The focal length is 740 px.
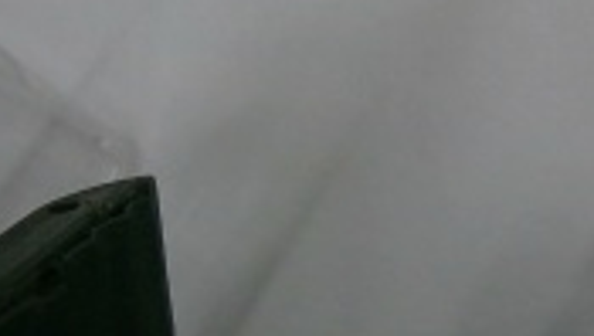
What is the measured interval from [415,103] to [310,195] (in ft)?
0.107

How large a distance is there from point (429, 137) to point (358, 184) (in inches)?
0.78

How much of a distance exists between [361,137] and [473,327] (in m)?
0.051

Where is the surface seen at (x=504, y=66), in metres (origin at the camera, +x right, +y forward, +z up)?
(0.049, 0.171, 0.025)

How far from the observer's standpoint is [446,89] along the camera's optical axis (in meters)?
0.172

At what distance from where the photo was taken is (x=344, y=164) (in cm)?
17.2

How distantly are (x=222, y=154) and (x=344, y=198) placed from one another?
3.0cm

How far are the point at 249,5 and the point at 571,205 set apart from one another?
0.300ft

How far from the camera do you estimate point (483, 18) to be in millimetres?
175

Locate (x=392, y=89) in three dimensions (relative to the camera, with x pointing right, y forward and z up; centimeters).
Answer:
(2.3, 17.5, 1.9)

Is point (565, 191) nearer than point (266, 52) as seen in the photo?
Yes

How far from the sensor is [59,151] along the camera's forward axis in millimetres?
185

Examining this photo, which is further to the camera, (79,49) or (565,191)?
(79,49)

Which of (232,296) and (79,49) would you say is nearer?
(232,296)

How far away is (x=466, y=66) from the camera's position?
6.81 inches

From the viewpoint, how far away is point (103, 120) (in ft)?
0.608

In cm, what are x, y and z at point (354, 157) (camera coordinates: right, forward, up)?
(1.4, 17.2, 0.2)

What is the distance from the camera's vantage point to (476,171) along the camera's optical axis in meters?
0.166

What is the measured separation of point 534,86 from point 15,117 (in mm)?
122

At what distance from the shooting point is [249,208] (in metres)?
0.174

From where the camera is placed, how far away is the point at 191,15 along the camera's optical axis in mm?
189
